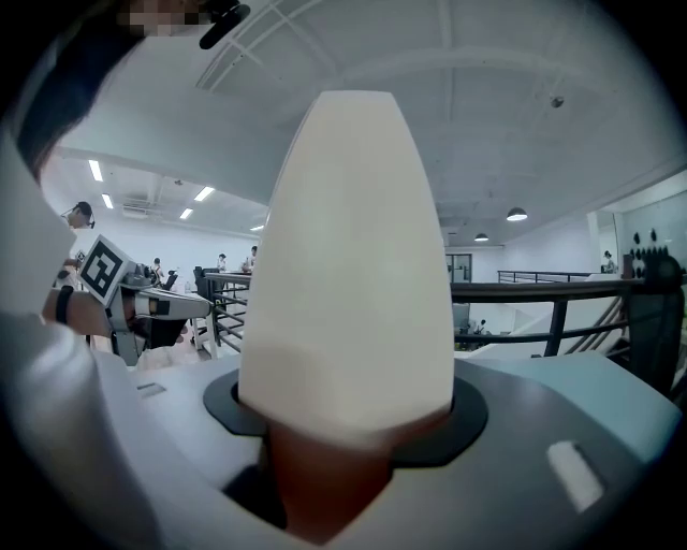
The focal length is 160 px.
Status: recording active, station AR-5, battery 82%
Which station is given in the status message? Station AR-5
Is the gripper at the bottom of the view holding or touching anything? I can't see it clearly holding anything, though the large pale piece in front blocks part of the view.
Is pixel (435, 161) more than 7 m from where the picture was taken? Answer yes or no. No.
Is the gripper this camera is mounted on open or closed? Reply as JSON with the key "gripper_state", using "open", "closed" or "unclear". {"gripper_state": "unclear"}
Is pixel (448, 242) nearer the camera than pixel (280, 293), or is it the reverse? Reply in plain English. I'd say pixel (280, 293).
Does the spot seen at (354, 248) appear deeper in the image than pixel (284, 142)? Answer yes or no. No.
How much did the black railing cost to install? The photo can't show what the railing cost, so I can't tell.
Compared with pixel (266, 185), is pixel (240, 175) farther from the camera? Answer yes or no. No.
